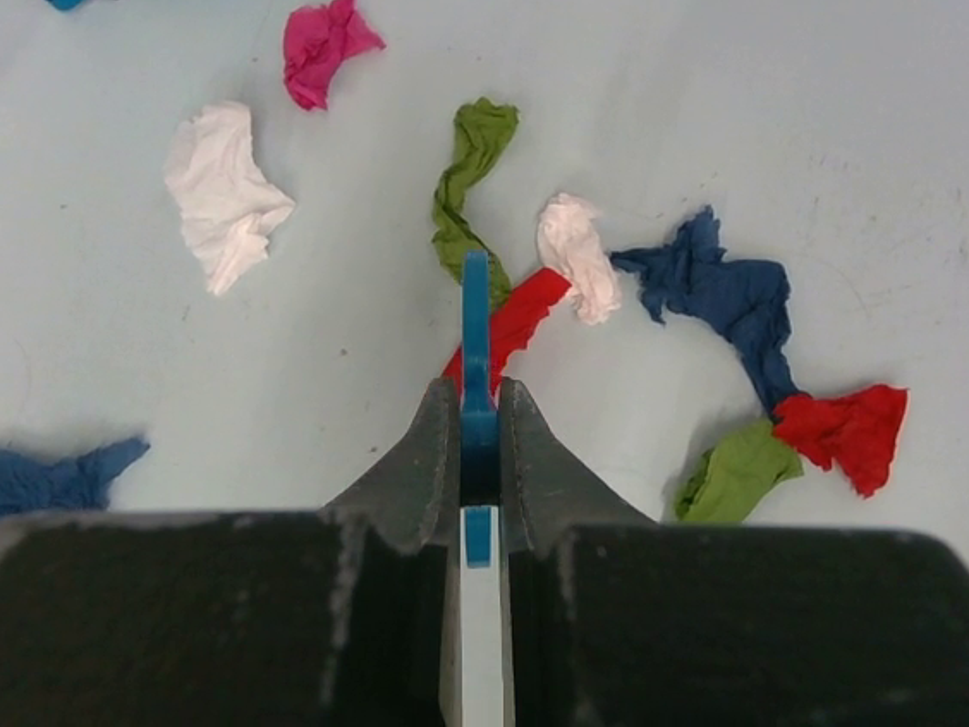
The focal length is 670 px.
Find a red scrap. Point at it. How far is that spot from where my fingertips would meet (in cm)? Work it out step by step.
Where the fingertips would meet: pixel (478, 389), depth ≈ 14.9 cm
Red scrap: pixel (849, 430), depth ≈ 37.1 cm
Forward = object depth - fingertip depth = 37.1 - 14.9 = 22.2 cm
Right of the fingertips ≈ 20.6 cm
Down from the fingertips ≈ 4.9 cm
Distance = sqrt(forward^2 + right^2 + down^2) = sqrt(22.2^2 + 20.6^2 + 4.9^2) = 30.7 cm
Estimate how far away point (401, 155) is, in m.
0.44
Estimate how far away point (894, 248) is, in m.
0.41
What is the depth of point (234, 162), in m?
0.42
